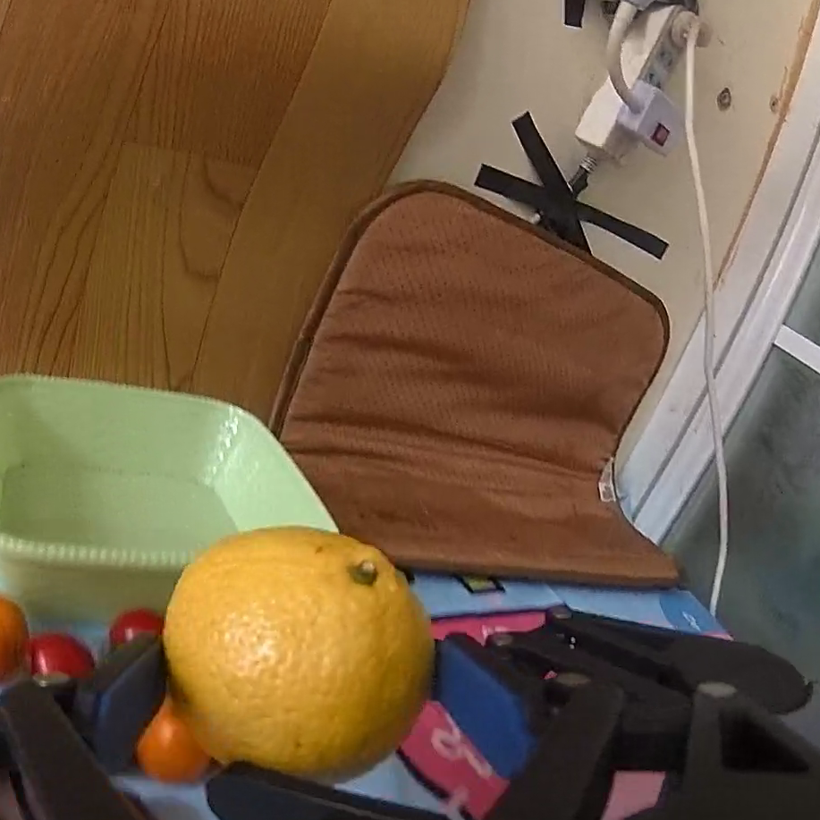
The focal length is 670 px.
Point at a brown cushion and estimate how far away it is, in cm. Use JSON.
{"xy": [471, 370], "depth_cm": 51.9}
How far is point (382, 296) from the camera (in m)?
0.460
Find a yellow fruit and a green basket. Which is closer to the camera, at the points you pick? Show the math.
Yellow fruit: at (297, 637), depth ~ 12.1 cm
Green basket: at (94, 487), depth ~ 37.6 cm
Depths: 12.1 < 37.6
Answer: yellow fruit
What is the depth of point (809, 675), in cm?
50.3
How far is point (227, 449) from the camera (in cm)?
41.4
